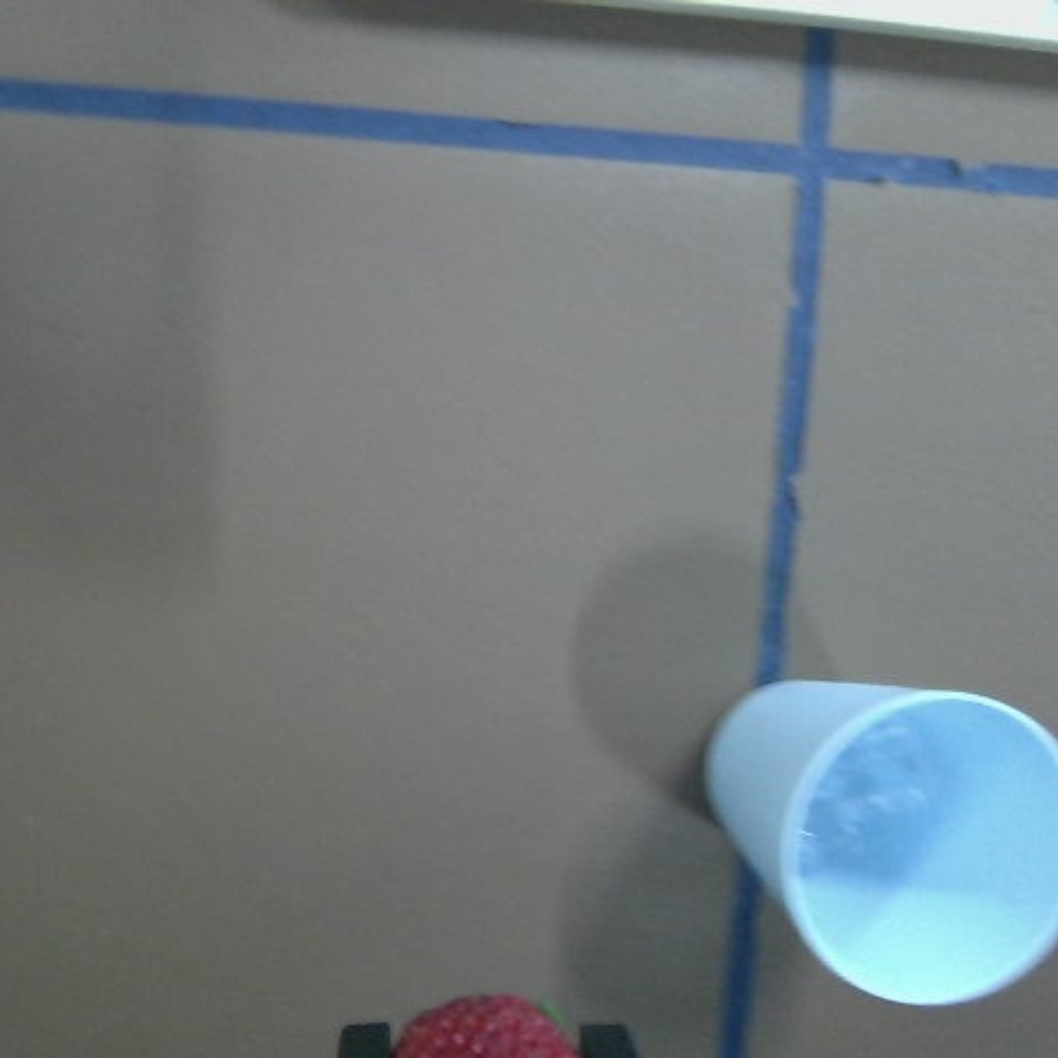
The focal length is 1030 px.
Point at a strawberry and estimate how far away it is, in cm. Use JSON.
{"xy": [474, 1026], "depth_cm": 14.3}
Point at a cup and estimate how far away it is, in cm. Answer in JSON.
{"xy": [911, 821], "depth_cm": 30.5}
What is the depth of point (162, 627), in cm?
31.5
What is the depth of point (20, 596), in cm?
31.2
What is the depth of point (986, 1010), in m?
0.337
